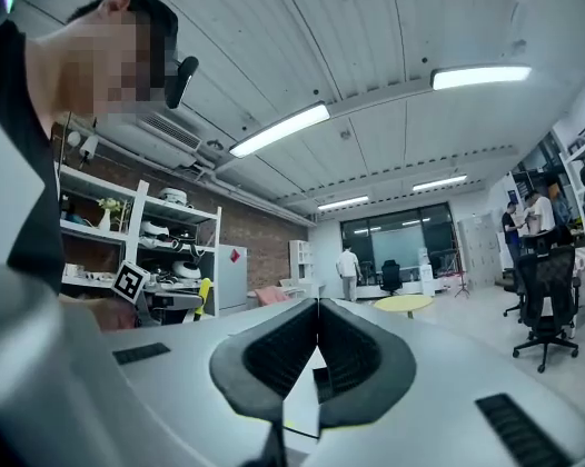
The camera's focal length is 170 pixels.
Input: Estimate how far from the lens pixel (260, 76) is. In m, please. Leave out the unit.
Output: 1.26
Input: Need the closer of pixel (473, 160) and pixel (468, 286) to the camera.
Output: pixel (473, 160)
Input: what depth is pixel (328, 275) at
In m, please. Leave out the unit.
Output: 5.16
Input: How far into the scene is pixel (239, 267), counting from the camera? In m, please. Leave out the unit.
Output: 2.51
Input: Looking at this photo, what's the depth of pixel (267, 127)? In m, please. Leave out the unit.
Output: 1.54
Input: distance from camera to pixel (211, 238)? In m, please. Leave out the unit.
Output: 2.29
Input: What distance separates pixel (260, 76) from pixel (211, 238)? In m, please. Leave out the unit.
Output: 2.05
